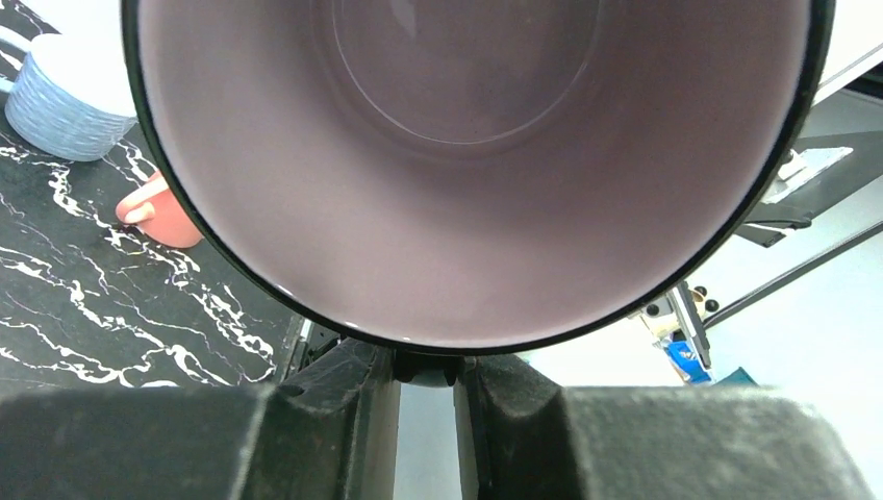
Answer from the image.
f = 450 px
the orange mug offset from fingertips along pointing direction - 25 centimetres
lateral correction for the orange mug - left
